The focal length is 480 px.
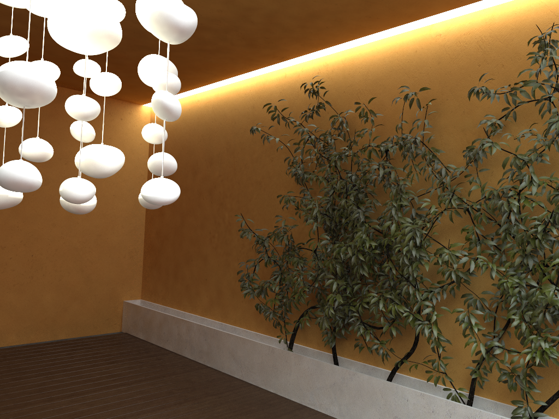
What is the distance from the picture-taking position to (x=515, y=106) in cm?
311

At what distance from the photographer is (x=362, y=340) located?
3.87 m

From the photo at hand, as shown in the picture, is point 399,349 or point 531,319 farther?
point 399,349

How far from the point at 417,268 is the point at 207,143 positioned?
326 cm

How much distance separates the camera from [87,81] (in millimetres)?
5474

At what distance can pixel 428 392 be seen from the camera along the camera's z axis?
3.42m

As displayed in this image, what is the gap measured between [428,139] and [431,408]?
175 cm

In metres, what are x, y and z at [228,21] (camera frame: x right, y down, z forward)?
(-0.39, -1.43, 3.69)

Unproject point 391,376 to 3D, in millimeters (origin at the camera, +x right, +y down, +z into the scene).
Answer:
(809, 1213, 3510)

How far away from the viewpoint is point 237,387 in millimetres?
4297

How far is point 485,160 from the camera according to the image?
324cm

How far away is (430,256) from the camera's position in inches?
137

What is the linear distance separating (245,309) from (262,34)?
8.68 ft

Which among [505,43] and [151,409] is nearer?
[505,43]

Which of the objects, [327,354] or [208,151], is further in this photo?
[208,151]

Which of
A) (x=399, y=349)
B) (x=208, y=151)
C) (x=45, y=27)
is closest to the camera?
(x=399, y=349)

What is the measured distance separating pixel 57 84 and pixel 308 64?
10.1 feet

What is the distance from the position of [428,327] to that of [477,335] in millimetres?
390

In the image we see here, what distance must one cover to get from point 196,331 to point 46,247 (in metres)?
2.10

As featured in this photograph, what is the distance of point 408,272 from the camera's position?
3315mm

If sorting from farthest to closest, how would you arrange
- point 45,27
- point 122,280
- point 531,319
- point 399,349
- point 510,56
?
point 122,280
point 45,27
point 399,349
point 510,56
point 531,319

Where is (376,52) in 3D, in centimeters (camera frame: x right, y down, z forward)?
(79, -127, 392)

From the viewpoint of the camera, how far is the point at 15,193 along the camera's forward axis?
1.28m
